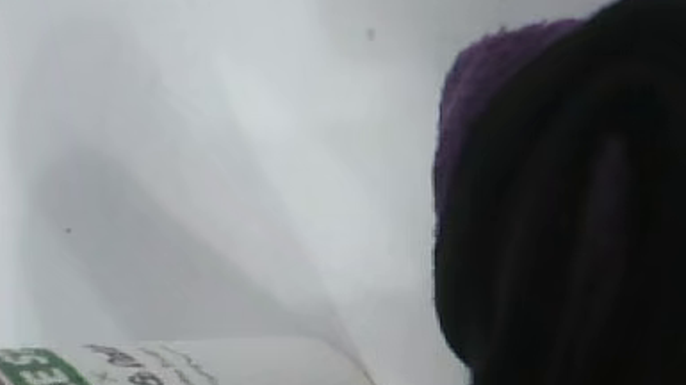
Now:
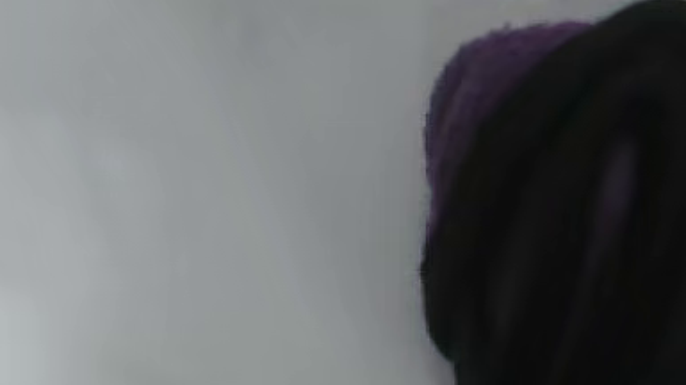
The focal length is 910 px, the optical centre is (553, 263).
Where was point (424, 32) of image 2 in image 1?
out of view
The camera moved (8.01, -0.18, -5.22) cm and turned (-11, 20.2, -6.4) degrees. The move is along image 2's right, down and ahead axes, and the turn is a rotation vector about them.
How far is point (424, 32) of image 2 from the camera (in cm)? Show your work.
Same point in image 1: out of view, so can't triangulate
Estimated depth: about 15.8 cm
